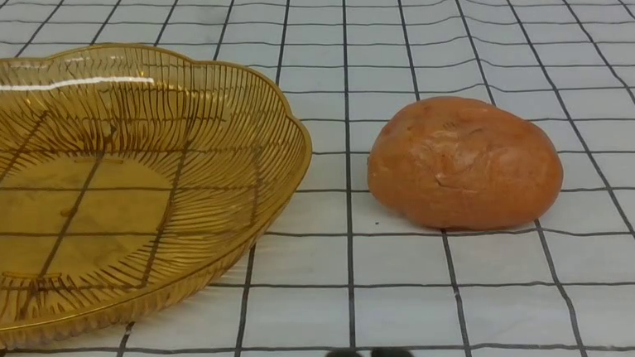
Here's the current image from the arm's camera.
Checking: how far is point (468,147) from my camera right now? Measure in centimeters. About 34.6 cm.
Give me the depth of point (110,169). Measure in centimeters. I'd say 43.0 cm.
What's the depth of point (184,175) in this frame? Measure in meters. 0.423 m or so.
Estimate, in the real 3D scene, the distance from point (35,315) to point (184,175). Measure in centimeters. I'd say 12.2 cm.
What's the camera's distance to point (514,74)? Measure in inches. Looks like 20.9 in.
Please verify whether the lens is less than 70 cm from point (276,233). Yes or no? yes
